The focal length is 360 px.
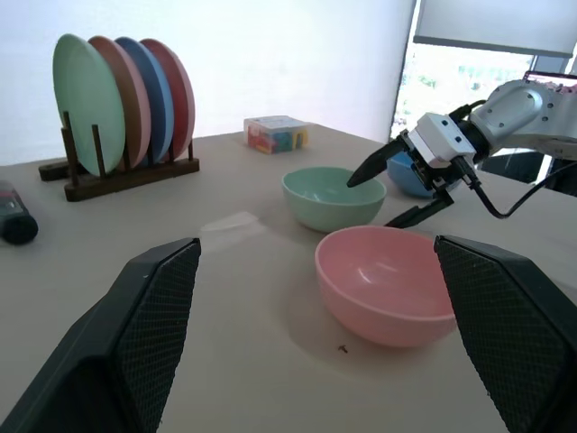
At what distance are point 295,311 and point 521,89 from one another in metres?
0.32

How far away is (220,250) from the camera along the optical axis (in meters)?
0.40

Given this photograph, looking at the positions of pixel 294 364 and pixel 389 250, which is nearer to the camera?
pixel 294 364

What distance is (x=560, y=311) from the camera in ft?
0.20

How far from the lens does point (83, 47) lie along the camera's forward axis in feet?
1.54

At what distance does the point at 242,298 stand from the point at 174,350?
0.24 metres

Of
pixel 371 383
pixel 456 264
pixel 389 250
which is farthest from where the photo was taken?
pixel 389 250

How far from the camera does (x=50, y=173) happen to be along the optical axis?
0.55 meters

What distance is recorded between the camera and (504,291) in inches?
2.78

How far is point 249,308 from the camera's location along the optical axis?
1.011 ft

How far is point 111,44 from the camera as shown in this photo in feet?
1.56

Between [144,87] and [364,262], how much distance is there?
382 mm

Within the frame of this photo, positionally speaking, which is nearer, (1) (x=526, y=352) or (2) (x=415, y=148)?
(1) (x=526, y=352)

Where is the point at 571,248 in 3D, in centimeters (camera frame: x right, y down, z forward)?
(34.1, 3.6, 42.2)

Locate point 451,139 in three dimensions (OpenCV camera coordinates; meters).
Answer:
(0.162, -0.079, 0.350)

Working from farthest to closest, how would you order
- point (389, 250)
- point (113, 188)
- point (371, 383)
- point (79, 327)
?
point (113, 188), point (389, 250), point (371, 383), point (79, 327)

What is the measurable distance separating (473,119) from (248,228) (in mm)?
283

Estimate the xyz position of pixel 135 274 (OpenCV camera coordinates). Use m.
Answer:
(-0.031, 0.012, 0.073)

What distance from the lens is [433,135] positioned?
1.179 ft

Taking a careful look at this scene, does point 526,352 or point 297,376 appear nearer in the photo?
point 526,352

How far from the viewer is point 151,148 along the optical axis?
0.54 metres

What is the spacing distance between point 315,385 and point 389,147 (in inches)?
10.38

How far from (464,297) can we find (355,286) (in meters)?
0.25
